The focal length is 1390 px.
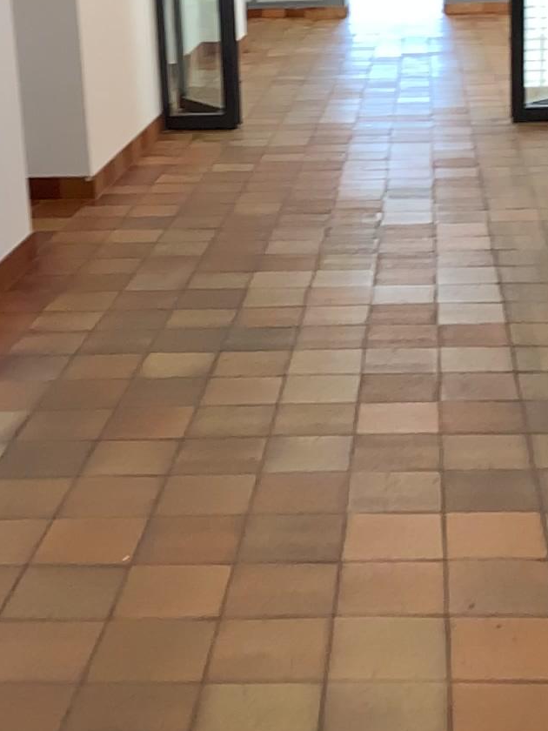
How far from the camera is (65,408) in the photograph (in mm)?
4402

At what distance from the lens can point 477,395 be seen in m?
4.31

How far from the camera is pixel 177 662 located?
119 inches

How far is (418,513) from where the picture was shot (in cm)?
362

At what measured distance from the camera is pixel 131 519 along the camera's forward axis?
367 cm

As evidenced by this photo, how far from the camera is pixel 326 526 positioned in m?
3.58
